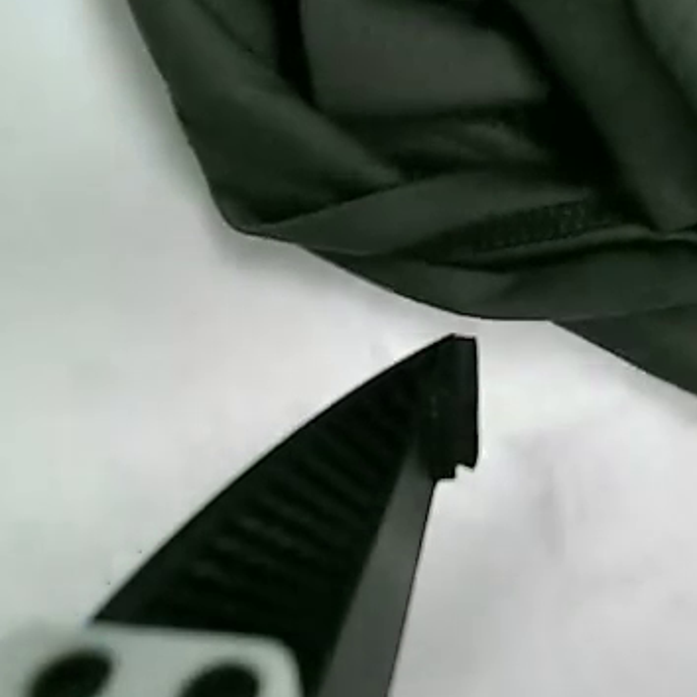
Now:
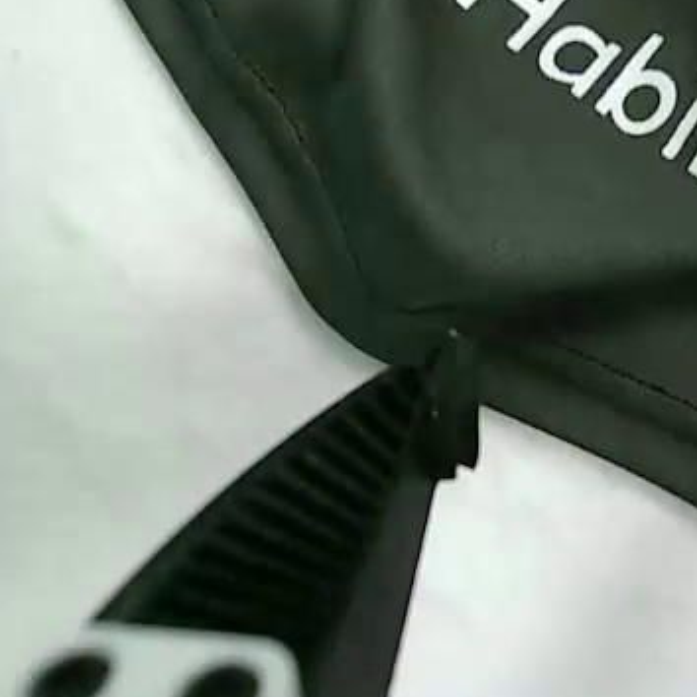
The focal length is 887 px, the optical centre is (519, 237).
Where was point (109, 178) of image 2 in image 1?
out of view
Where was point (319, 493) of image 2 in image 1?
on the gripper
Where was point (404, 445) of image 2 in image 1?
on the gripper
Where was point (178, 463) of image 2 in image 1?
out of view
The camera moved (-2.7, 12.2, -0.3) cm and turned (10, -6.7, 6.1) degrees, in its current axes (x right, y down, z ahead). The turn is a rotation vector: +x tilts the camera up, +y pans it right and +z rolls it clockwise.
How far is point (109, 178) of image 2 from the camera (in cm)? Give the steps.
In image 1: out of view, so can't triangulate
Depth by eye ≈ 18.4 cm
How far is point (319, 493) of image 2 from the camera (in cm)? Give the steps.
In image 1: it moves with the camera, so can't triangulate
Depth by eye ≈ 9.9 cm
